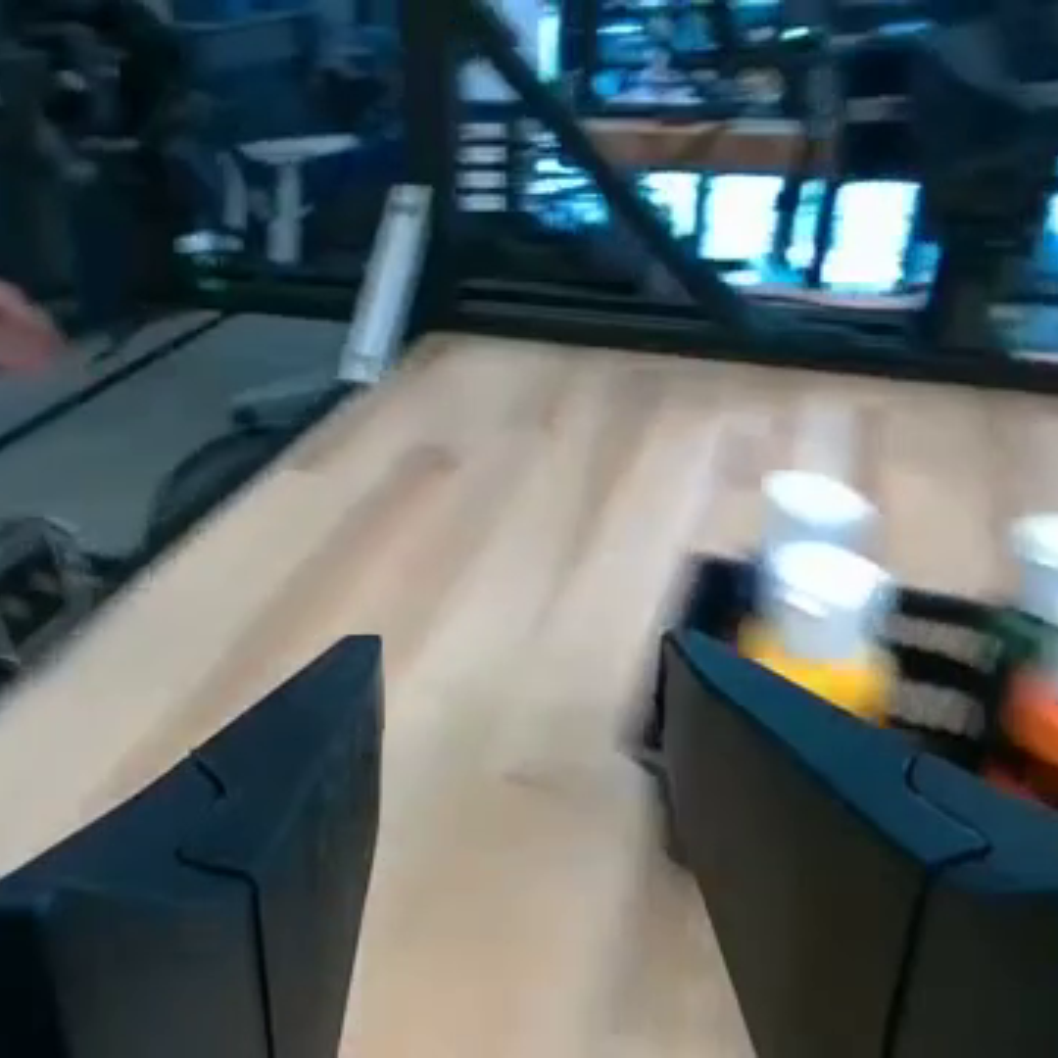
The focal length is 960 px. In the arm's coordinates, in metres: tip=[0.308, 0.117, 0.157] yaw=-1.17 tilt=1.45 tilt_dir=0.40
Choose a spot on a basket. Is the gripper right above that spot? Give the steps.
Basket: at (930, 692)
Going straight down, the gripper lands: below the image
Error right in the image ≈ 0.145 m
Error up in the image ≈ 0.172 m
Image right, in the arm's axes = (cos(yaw), sin(yaw)) = (cos(-1.17), sin(-1.17)) = (0.390, -0.921)
Image up, in the arm's axes = (-sin(yaw), cos(yaw)) = (0.921, 0.390)
Move = error right × image right + error up × image up = 0.145 × (0.390, -0.921) + 0.172 × (0.921, 0.390) = (0.215, -0.066) m
New position = tip + move = (0.308, 0.117) + (0.215, -0.066) = (0.523, 0.051) m
Length of the move = √(0.215² + (-0.066)²) = 0.225 m
Lined up (within 0.02 m)? 0.225 ≥ 0.02, so no
